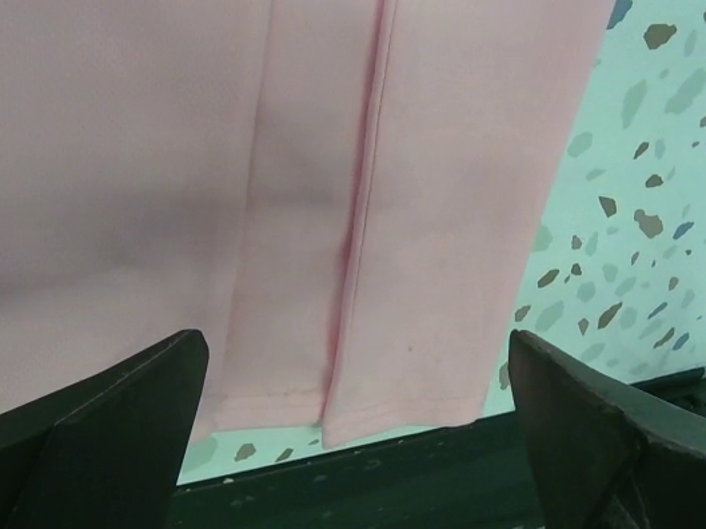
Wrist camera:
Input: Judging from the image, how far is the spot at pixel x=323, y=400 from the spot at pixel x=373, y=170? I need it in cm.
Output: 11.2 cm
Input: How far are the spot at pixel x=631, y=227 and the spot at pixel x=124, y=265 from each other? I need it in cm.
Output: 24.7 cm
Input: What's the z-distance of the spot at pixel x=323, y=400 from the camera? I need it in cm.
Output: 24.6 cm
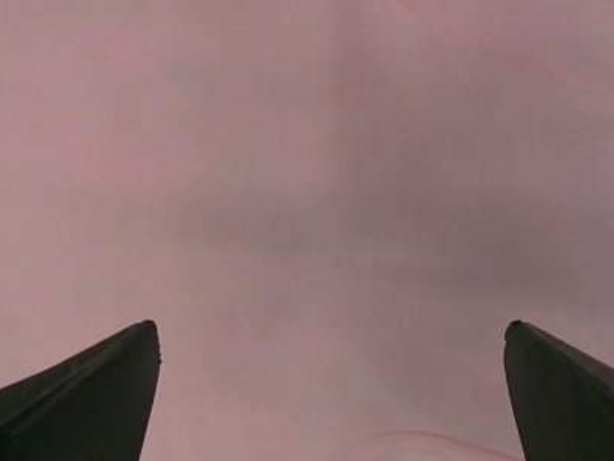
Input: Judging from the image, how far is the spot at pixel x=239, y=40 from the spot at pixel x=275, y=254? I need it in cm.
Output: 7.5 cm
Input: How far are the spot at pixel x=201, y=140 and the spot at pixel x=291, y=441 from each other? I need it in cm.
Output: 12.7 cm
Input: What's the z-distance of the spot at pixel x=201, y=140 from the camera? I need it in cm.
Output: 21.5 cm
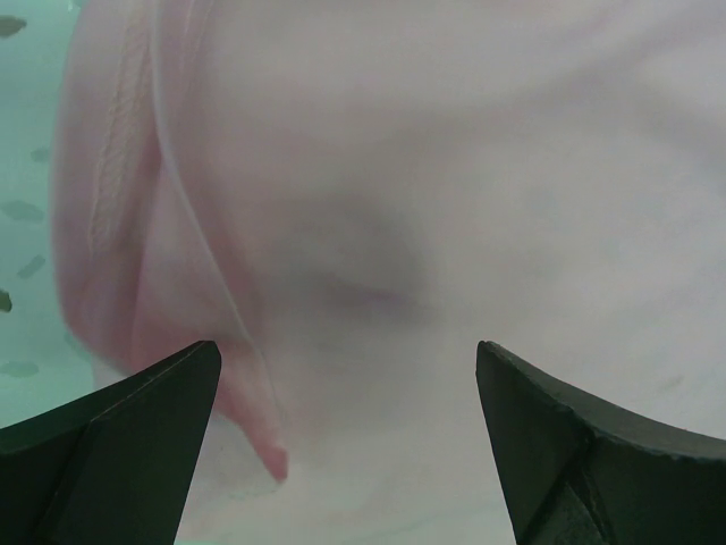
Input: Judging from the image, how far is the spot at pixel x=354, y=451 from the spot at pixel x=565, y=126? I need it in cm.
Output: 16.3 cm
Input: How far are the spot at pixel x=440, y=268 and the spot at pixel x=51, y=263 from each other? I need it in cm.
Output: 13.7 cm
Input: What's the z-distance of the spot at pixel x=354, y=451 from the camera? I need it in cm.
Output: 20.4 cm
